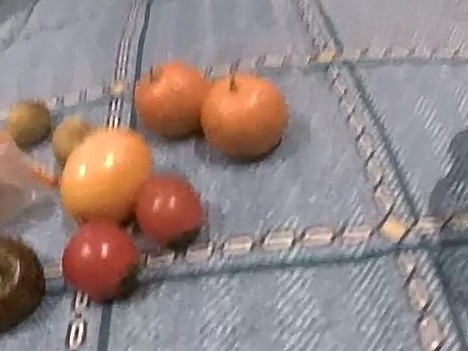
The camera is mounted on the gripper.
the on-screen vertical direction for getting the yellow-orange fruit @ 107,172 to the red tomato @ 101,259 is down
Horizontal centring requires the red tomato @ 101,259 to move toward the right.
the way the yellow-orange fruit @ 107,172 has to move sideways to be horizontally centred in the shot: right.
